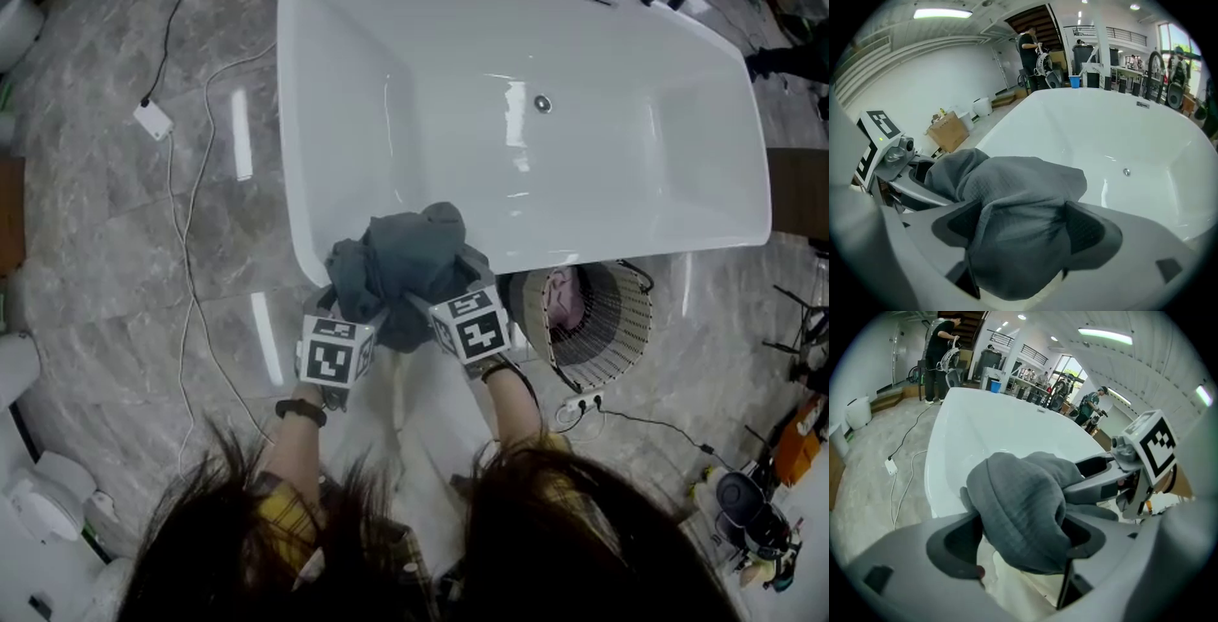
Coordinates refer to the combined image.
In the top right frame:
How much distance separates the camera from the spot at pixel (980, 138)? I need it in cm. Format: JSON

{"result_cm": 160.3}

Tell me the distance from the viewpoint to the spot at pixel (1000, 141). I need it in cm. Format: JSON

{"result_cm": 31.0}

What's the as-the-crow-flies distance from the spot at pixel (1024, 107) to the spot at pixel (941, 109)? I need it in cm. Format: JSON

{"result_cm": 207.0}

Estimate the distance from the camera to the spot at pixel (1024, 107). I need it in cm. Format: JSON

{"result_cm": 42.5}

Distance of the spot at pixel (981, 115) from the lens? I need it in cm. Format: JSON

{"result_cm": 251.2}

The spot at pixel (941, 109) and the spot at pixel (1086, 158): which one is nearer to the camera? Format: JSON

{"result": "spot at pixel (1086, 158)"}

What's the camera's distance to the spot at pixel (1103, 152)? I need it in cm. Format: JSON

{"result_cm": 53.7}

